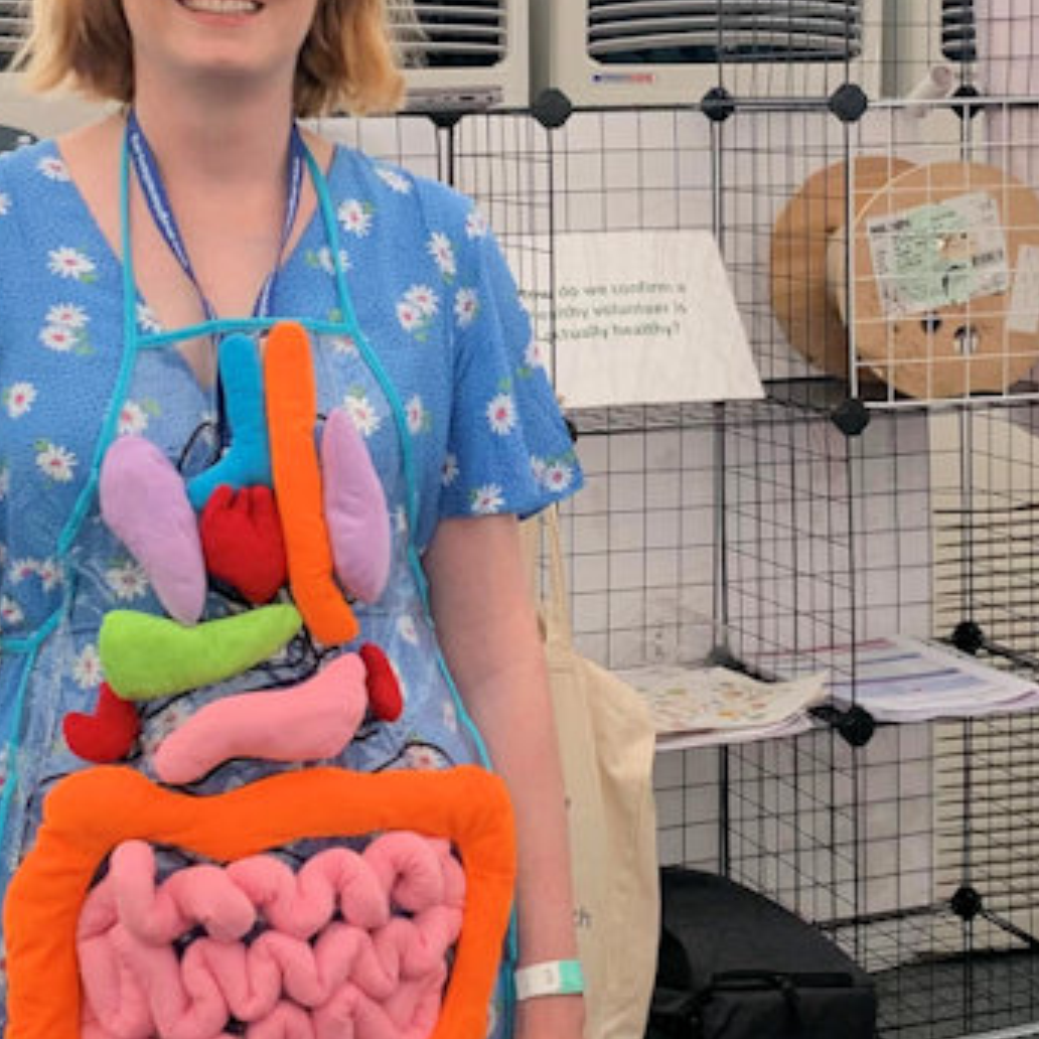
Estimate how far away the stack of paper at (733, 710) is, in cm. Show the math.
Edge pixels: (620, 679), (825, 679)
Real span ≈ 23.5 cm
Apparent span = 825 - 620 = 205 px
Focal length ≈ 2480 px
Depth = focal length * real span / apparent span = 2480 * 23.5 / 205 = 284.3 cm
